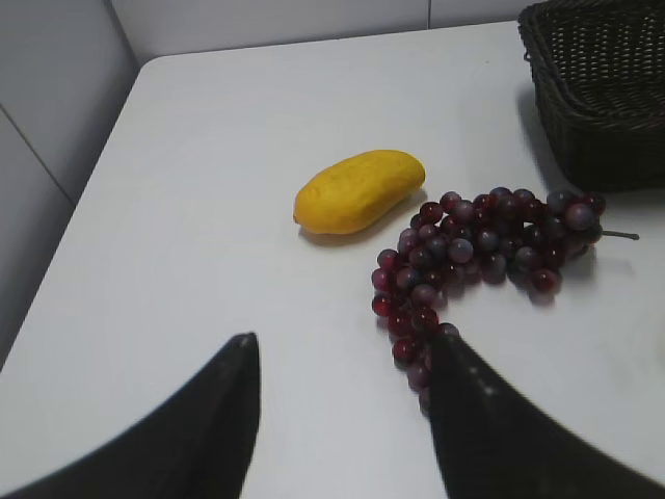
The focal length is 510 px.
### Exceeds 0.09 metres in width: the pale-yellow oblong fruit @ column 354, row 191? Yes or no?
No.

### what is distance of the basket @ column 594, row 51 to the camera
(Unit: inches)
Close to 21.2 inches.

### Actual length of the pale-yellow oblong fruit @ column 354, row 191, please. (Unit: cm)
It comes to about 12.7 centimetres.

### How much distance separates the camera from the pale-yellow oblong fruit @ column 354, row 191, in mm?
Roughly 449 millimetres.

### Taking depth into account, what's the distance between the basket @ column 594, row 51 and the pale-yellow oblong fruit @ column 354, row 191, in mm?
My estimate is 311 millimetres.

